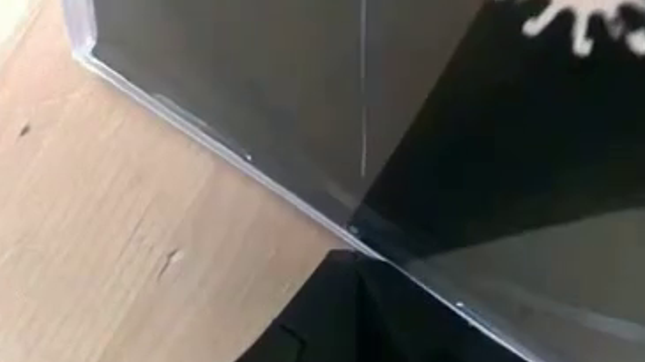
| farther from lens, the surface at <458, 87> or the surface at <500, 316> | surface at <500, 316> |
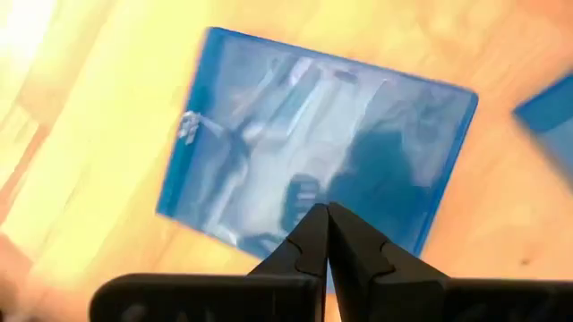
| farther from lens, the surface at <552, 123> or the surface at <315, 231> | surface at <552, 123> |
